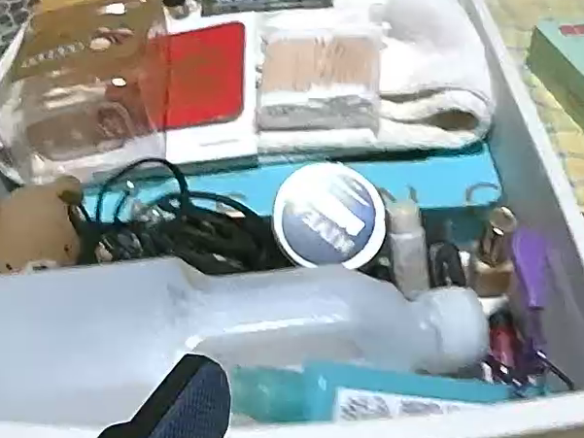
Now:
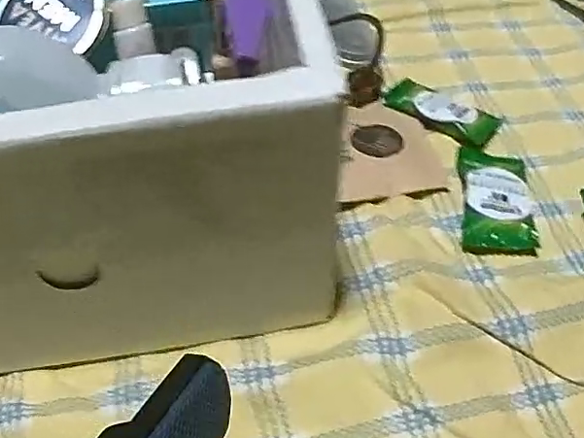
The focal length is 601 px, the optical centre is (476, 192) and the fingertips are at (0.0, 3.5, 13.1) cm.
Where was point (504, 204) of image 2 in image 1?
out of view
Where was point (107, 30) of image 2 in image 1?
[386, 234]
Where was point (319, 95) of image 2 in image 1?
out of view
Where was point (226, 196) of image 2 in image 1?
out of view
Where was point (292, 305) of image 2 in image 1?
out of view
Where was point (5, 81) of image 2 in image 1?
[363, 338]
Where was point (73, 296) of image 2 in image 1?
out of view
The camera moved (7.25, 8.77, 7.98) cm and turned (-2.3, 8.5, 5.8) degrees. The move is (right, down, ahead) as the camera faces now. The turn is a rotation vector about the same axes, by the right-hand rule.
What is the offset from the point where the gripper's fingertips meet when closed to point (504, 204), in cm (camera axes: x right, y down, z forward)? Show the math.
In image 1: out of view, so can't triangulate
Depth by eye ≈ 25.2 cm
Right of the camera = (x - centre x) · depth / focal length = (504 - 476) · 25.2 / 601 = 1.2 cm
Down from the camera = (y - centre y) · depth / focal length = (204 - 192) · 25.2 / 601 = 0.5 cm
From the fingertips = (right, down, depth) - fingertips = (1.2, 0.5, 25.2) - (0.0, 3.5, 13.1) = (1.2, -3.0, 12.1) cm
If I closed now, would that point be between the fingertips? no
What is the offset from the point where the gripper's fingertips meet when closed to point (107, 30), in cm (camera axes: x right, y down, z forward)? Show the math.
In image 1: (386, 234)
Lens distortion: too large to triangulate
Depth by eye ≈ 22.1 cm
Right of the camera ≈ -16.2 cm
Down from the camera ≈ -7.1 cm
From the fingertips = (right, down, depth) - fingertips = (-16.2, -7.1, 22.1) - (0.0, 3.5, 13.1) = (-16.2, -10.6, 9.0) cm
If I closed now, would that point be between the fingertips? no
